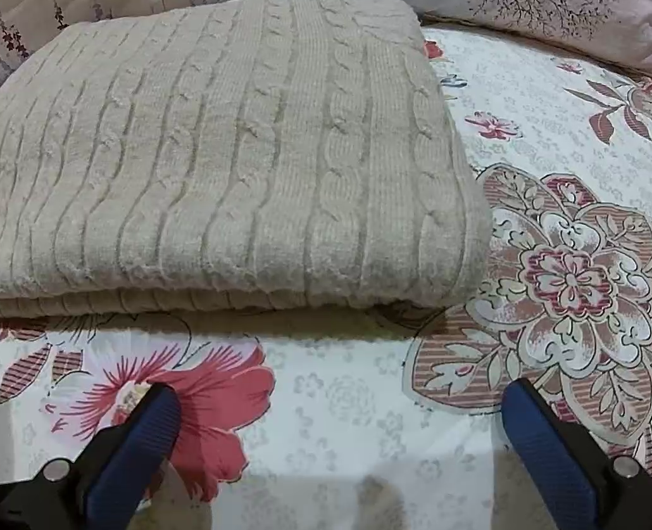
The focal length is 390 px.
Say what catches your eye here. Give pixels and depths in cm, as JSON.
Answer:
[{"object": "sheet", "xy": [628, 259], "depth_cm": 13.3}]

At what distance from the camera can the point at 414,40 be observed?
0.141 m

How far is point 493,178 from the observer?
16.1cm

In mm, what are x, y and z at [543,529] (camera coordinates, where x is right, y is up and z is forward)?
(62, -76, 80)

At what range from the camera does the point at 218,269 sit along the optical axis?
0.346 ft

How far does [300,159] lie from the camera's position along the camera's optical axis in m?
0.115

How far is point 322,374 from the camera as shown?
112 millimetres

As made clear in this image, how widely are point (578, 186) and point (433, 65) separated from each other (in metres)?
0.122

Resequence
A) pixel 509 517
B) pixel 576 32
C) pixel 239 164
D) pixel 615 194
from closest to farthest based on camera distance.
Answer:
pixel 509 517 < pixel 239 164 < pixel 615 194 < pixel 576 32

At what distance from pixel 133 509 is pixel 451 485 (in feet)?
0.274

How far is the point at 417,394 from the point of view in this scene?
0.107m

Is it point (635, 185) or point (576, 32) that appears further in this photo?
point (576, 32)

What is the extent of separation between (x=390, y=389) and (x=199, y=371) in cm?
5.8

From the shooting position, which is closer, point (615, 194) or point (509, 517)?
point (509, 517)

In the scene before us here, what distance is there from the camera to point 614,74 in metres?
0.238

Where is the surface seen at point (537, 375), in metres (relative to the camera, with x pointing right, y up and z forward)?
(0.068, -0.035, 0.109)

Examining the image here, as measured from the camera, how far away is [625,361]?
10.8 centimetres

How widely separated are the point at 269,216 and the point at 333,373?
0.049m
